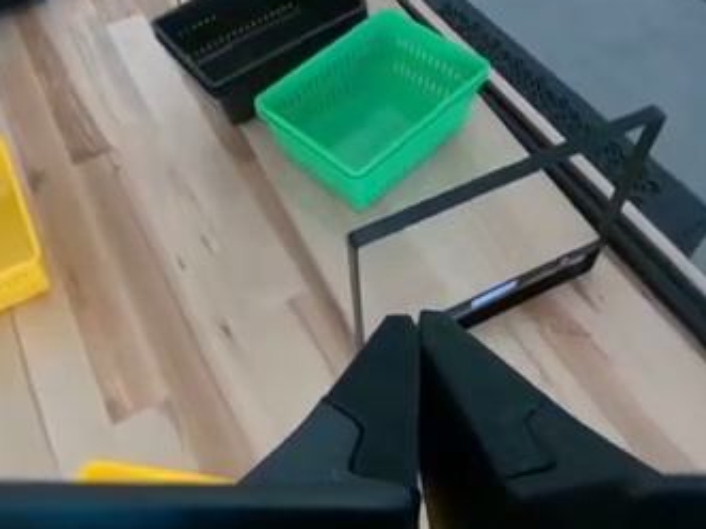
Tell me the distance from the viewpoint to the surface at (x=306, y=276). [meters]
0.563 meters.

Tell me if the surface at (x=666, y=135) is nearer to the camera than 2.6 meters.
yes

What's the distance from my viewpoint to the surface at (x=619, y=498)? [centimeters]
About 4.1 centimeters.

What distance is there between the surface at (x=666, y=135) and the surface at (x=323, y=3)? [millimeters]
About 1375 millimeters apart.

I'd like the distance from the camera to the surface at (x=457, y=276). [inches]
Its depth is about 19.9 inches.

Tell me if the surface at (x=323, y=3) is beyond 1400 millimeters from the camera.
no

